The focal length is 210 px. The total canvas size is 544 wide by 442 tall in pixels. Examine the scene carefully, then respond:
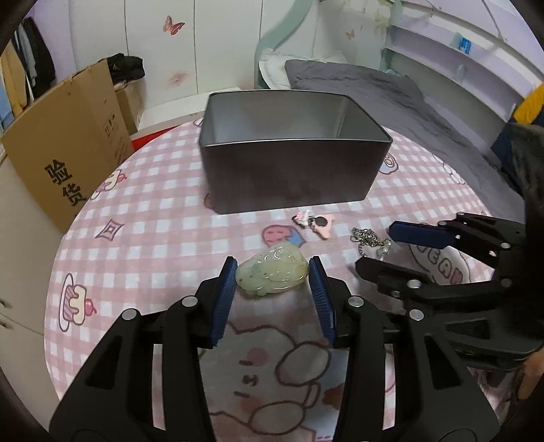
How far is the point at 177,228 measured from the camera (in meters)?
0.156

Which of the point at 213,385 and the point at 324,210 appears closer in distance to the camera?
the point at 213,385

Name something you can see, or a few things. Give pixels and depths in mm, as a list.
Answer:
- pink checked cloth (153,218): 160 mm
- pale green carved jade pendant (272,274): 114 mm
- open grey metal tin (292,150): 129 mm

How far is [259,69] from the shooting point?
1.068 metres

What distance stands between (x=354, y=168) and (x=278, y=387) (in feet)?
0.524

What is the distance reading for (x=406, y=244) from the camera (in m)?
0.158

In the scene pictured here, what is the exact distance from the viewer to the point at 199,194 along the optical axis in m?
0.179

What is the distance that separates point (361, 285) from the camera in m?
0.135

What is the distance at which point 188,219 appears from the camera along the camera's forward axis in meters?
0.162

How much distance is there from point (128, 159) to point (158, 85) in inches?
43.86

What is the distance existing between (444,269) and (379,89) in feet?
4.064

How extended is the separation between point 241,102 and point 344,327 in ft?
0.644

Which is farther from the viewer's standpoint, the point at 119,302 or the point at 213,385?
the point at 119,302

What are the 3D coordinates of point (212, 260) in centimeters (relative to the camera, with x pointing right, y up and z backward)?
(-4.3, -3.6, -14.2)

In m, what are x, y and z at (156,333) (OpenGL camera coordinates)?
(-0.045, -0.048, -0.061)

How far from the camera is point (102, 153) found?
493 millimetres

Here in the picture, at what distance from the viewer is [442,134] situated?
0.758 meters

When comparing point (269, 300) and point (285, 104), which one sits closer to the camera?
point (269, 300)
